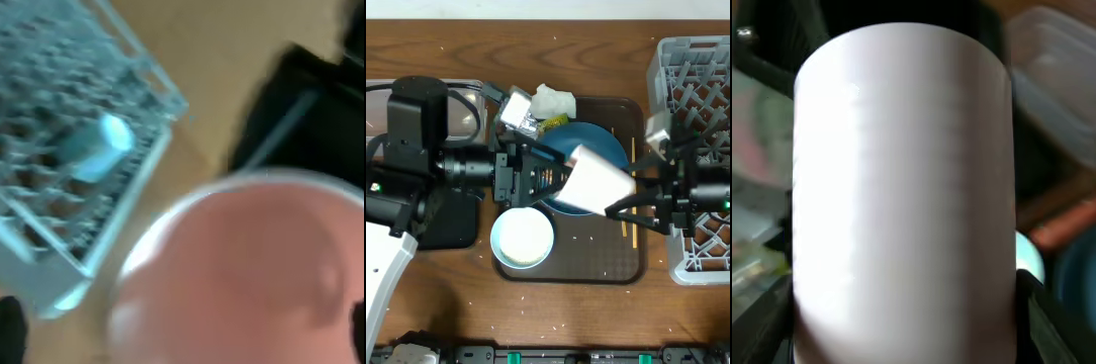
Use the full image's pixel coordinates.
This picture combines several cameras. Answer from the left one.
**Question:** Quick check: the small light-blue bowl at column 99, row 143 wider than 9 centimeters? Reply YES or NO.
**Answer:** NO

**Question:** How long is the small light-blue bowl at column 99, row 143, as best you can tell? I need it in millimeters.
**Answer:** 102 millimeters

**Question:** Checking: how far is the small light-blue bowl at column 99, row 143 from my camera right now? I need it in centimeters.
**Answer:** 52.2 centimeters

